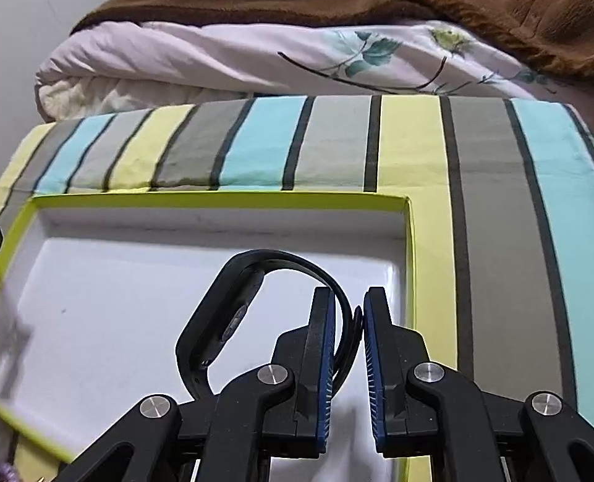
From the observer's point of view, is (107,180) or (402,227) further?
(107,180)

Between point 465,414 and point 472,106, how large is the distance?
24.5 cm

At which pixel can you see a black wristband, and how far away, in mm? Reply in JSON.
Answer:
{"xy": [225, 322], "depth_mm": 124}

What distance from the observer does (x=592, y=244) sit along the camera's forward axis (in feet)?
0.535

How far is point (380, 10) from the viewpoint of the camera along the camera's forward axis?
0.427 meters

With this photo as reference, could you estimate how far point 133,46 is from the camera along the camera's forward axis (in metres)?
0.497

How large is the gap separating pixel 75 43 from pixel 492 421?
0.766 metres

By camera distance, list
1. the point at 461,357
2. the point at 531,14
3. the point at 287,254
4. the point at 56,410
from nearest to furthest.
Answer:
the point at 287,254 < the point at 461,357 < the point at 56,410 < the point at 531,14

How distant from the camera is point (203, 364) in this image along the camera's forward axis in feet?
0.397

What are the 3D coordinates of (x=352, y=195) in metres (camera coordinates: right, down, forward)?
(0.026, -0.022, 0.181)

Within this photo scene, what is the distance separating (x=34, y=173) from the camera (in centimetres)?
31.8

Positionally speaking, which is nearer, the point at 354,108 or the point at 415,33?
the point at 354,108

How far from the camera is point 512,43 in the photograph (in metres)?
0.323

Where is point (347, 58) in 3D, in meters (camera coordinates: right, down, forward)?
(0.053, -0.205, 0.390)

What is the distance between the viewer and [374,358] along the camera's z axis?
0.087 meters

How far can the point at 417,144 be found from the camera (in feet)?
0.765

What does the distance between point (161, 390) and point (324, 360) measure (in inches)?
5.06

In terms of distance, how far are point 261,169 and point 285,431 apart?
196 millimetres
